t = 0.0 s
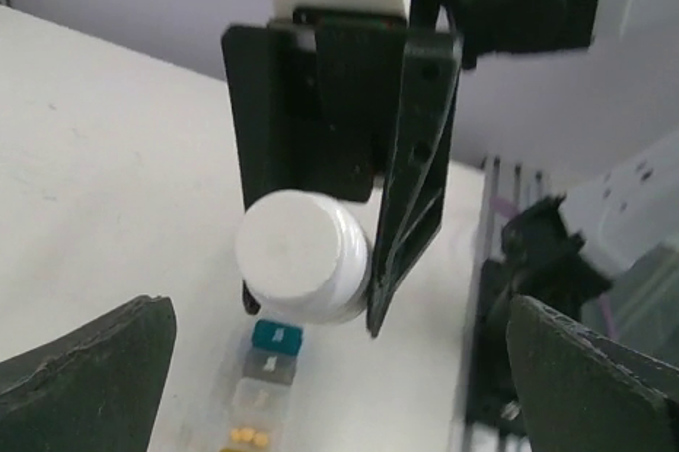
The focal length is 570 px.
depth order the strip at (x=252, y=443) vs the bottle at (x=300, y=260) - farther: The strip.
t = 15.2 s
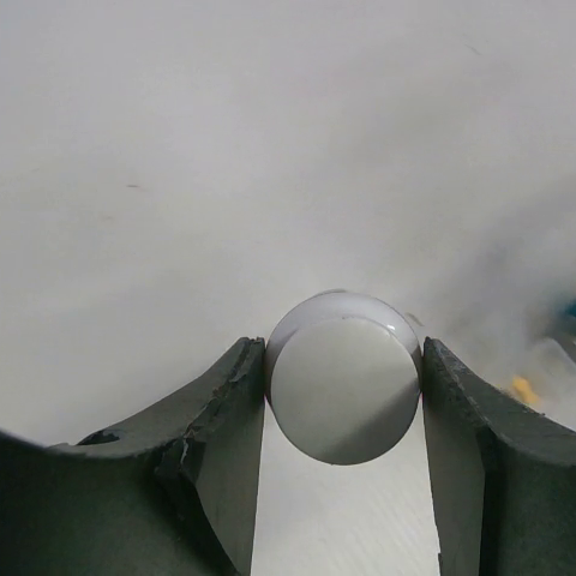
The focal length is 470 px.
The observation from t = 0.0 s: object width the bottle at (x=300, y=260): 5.1 centimeters.
